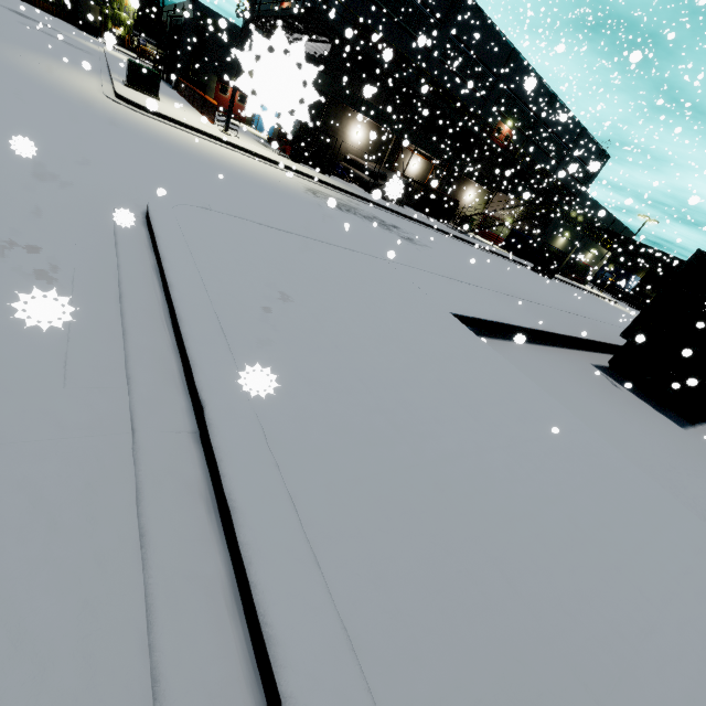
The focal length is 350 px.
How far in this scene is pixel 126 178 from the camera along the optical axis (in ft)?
22.0

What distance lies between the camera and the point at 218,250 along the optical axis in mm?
4926

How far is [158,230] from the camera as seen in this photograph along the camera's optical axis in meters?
4.59

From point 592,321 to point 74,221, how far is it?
19.8 m

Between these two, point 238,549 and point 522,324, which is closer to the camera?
point 238,549

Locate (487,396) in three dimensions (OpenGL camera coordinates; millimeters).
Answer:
(1768, -575, -4656)

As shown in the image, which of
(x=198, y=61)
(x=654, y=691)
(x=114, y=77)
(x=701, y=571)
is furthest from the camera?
(x=198, y=61)

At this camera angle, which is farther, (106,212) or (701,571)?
(106,212)

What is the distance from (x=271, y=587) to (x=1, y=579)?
3.87 ft

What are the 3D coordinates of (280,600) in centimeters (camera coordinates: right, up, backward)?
(-34, -117, -166)

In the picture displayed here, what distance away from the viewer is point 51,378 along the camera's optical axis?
2.48 meters

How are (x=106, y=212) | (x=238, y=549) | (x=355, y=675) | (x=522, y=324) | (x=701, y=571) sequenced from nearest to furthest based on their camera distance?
(x=355, y=675) → (x=238, y=549) → (x=701, y=571) → (x=106, y=212) → (x=522, y=324)

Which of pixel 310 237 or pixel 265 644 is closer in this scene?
pixel 265 644

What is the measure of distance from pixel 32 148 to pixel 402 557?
3518mm

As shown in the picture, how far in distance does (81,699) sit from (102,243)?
4.46 meters

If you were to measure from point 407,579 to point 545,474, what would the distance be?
2331 millimetres

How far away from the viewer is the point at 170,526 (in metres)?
1.95

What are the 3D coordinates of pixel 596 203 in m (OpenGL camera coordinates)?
(54.82, 33.69, -79.56)

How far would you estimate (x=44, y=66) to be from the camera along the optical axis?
524 inches

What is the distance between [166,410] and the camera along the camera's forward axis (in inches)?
101

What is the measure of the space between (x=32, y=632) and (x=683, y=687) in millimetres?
3631

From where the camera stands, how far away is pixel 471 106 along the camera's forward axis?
3288cm

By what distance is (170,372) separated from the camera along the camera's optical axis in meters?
2.91
